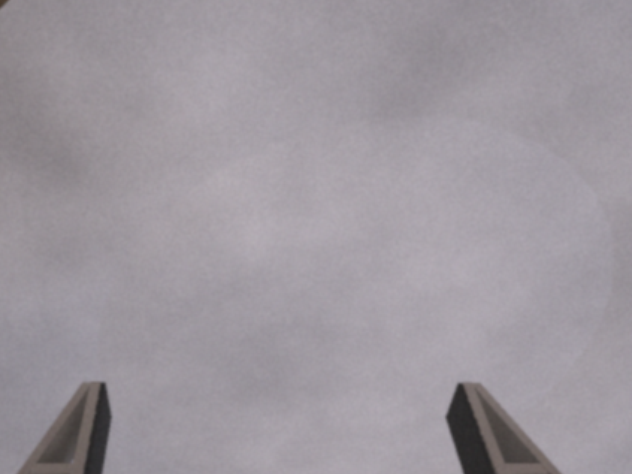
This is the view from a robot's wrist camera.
side offset from the jaws to the plate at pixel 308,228 (centimetres; use signs: + is right) = +1
the plate forward separation from the gripper tips along the approach axis (centimetres) = 6
the spot at pixel 177,328 side relative to gripper (left/right) = left
tool tip to the spot at pixel 305,20 (centimetres) = 7
